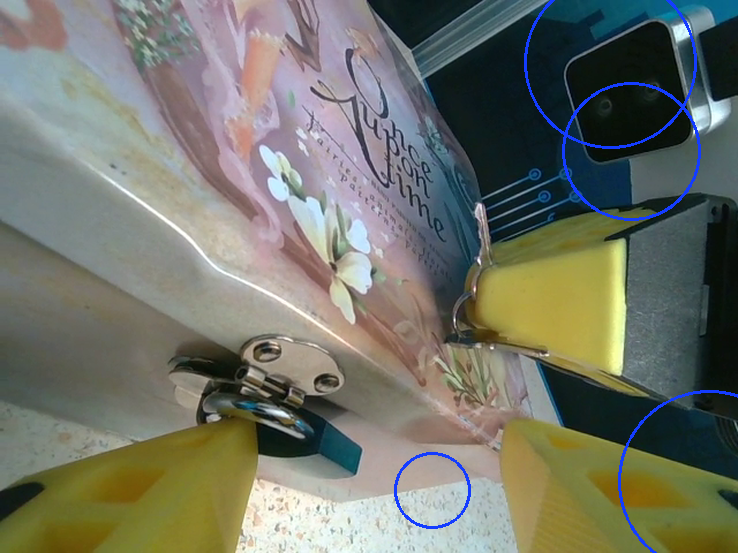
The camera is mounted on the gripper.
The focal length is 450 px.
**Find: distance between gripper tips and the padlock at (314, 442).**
The gap from the gripper tips to the padlock at (314, 442) is around 0.013 m.

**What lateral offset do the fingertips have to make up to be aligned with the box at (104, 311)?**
Compared with the fingertips, the box at (104, 311) sits off to the side by 0.045 m left.

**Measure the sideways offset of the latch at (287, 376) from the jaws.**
Measured sideways from the fingers, the position of the latch at (287, 376) is 0.016 m left.

